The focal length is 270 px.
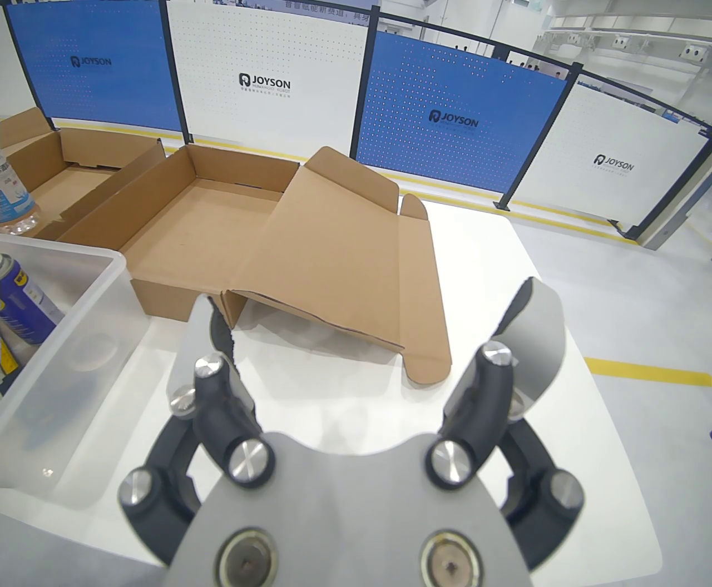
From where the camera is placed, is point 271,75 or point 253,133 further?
point 253,133

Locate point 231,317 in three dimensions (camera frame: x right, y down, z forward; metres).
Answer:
(-0.137, 0.039, 0.293)

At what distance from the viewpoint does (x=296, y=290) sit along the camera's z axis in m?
0.291

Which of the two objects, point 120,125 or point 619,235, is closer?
point 120,125

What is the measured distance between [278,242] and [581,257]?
2576 mm

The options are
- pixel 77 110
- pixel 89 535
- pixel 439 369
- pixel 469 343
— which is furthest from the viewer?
pixel 77 110

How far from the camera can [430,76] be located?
1.901m

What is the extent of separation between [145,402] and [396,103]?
2.419 meters

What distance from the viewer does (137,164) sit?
42.4cm

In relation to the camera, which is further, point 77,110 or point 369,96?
point 77,110

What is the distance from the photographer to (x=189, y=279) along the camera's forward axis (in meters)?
0.347

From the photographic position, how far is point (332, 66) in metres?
1.914

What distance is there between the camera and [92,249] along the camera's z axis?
24.4 centimetres

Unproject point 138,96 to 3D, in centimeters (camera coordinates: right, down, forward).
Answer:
(-186.5, -159.3, 212.4)

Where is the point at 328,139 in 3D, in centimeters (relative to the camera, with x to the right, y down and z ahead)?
(-23.0, -124.5, 229.6)

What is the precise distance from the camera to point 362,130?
221.8cm

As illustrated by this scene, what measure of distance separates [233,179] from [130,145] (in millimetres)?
193

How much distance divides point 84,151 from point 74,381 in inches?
20.50

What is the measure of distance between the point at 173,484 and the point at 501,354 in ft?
0.304

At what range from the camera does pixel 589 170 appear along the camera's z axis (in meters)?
2.209

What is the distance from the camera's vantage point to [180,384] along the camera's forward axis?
0.080 meters

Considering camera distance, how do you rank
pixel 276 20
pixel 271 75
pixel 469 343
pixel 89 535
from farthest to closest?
1. pixel 271 75
2. pixel 276 20
3. pixel 469 343
4. pixel 89 535

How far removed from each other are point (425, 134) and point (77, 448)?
2557mm
